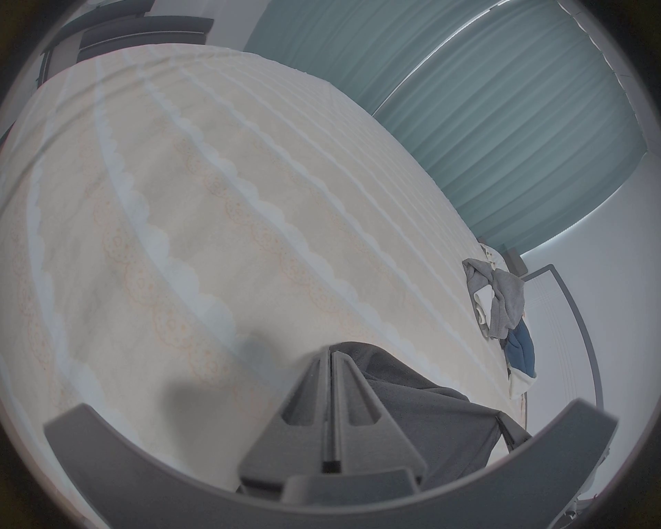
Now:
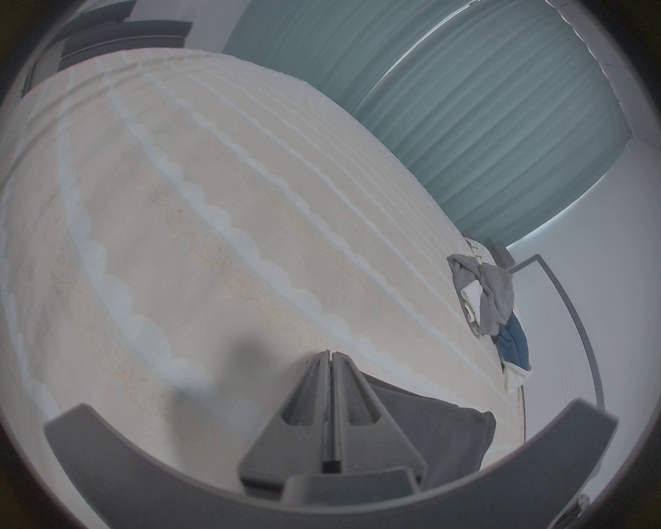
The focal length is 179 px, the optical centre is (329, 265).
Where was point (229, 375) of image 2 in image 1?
[286, 349]
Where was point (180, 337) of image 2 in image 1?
[245, 315]
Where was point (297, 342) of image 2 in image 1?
[340, 324]
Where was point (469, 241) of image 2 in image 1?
[484, 247]
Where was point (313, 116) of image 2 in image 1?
[339, 118]
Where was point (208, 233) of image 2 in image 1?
[265, 226]
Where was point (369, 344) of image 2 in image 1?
[395, 331]
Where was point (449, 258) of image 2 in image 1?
[464, 262]
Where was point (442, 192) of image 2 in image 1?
[459, 197]
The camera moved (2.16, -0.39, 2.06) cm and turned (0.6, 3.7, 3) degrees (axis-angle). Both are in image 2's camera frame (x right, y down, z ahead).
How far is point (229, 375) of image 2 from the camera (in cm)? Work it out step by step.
Same point in image 1: (286, 349)
Lens distortion: too large to triangulate
Estimated depth: about 7.3 cm
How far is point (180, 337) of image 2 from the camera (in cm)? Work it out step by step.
Same point in image 1: (245, 315)
Lens distortion: too large to triangulate
Estimated depth: about 6.8 cm
